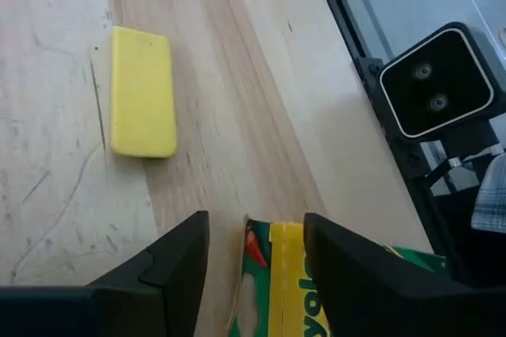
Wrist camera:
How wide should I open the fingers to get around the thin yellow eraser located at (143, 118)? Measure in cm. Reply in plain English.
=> The real width of the thin yellow eraser located at (143, 118) is roughly 2.1 cm.
